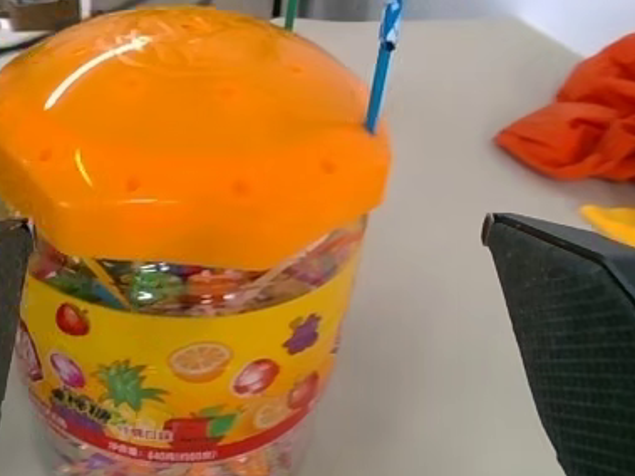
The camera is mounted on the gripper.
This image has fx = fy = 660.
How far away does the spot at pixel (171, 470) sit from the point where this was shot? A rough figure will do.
The depth is 256 mm.
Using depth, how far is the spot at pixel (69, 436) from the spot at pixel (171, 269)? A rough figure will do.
Straight line: 101 mm.
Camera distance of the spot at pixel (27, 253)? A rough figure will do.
The spot at pixel (27, 253) sits about 97 mm away.
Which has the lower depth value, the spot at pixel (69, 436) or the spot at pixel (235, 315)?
Closer: the spot at pixel (235, 315)
